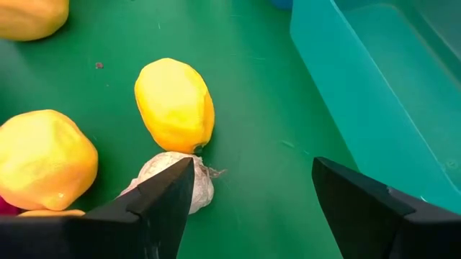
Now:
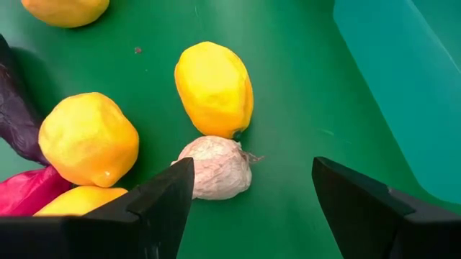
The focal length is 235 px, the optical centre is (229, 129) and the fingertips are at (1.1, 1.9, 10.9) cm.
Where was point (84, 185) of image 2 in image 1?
[33, 210]
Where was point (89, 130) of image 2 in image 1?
[40, 150]
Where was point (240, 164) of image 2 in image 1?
[200, 179]
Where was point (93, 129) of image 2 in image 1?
[44, 149]
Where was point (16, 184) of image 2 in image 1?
out of view
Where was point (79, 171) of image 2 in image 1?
[27, 195]
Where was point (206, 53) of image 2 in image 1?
[164, 70]
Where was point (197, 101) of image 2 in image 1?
[157, 117]
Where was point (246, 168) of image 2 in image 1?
[208, 183]
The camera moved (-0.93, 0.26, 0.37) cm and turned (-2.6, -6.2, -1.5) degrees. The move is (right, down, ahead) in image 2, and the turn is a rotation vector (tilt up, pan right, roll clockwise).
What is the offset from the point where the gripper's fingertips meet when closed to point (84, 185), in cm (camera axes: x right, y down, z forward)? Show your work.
Match in image 1: (33, 210)
Lens distortion: small, but there's too little parallax to triangulate reliably
Depth by eye ≈ 14.8 cm
Right of the camera = (x - centre x) × depth / focal length = (84 - 229) × 14.8 / 235 = -9.1 cm
Down from the camera = (y - centre y) × depth / focal length = (185 - 129) × 14.8 / 235 = 3.5 cm
Offset = (right, down, depth) - fingertips = (-9.1, 3.5, 14.8) - (1.1, 1.9, 10.9) = (-10.2, 1.6, 3.9) cm
Would the fingertips close on that exact spot? no
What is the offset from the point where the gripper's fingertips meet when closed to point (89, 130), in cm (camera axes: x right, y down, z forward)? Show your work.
Match in image 1: (40, 150)
Lens distortion: small, but there's too little parallax to triangulate reliably
Depth by eye ≈ 14.2 cm
Right of the camera = (x - centre x) × depth / focal length = (89 - 229) × 14.2 / 235 = -8.5 cm
Down from the camera = (y - centre y) × depth / focal length = (130 - 129) × 14.2 / 235 = 0.1 cm
Offset = (right, down, depth) - fingertips = (-8.5, 0.1, 14.2) - (1.1, 1.9, 10.9) = (-9.6, -1.8, 3.3) cm
Would the fingertips close on that exact spot? no
